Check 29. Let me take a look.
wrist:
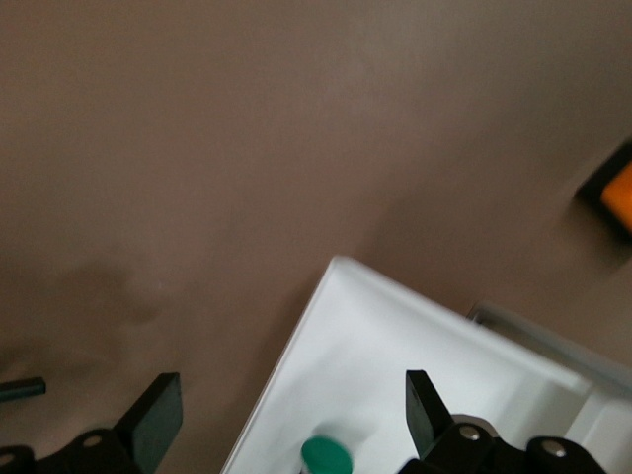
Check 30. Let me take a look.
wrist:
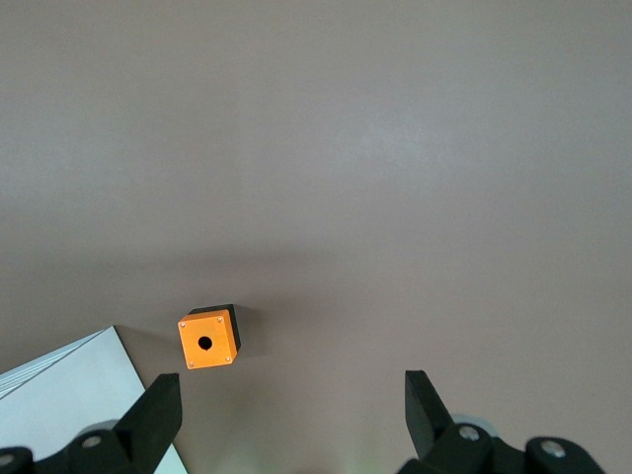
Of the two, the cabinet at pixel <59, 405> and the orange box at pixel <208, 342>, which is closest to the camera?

cabinet

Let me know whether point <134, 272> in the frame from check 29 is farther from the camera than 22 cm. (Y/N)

Y.

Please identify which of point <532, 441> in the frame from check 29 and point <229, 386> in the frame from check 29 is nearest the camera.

point <532, 441> in the frame from check 29

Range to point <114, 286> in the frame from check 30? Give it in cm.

64.4

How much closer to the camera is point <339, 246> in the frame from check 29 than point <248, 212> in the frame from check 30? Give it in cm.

26.2

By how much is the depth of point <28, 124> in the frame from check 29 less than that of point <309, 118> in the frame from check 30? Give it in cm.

27.2

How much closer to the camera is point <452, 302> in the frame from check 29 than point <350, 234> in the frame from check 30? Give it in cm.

24.9

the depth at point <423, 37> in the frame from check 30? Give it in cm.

57.4

